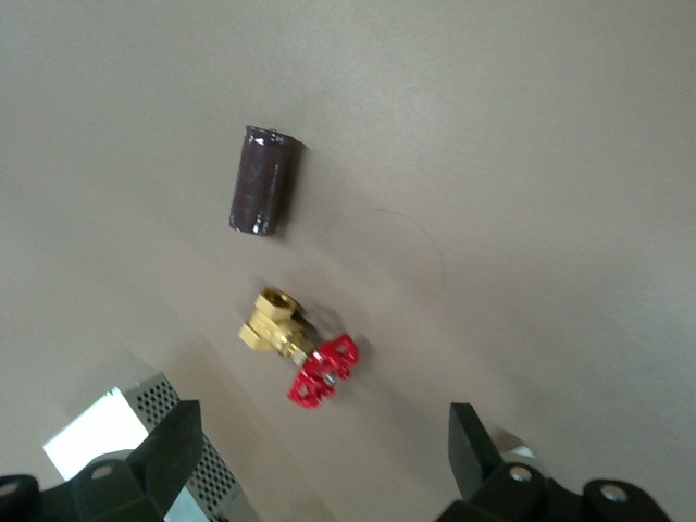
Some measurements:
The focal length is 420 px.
fingertip proximity the grey metal box seen at (212, 476) or the brown cylinder seen at (261, 179)	brown cylinder
end effector tip to the red handle seen at (317, 375) distance (centimetres)	7.1
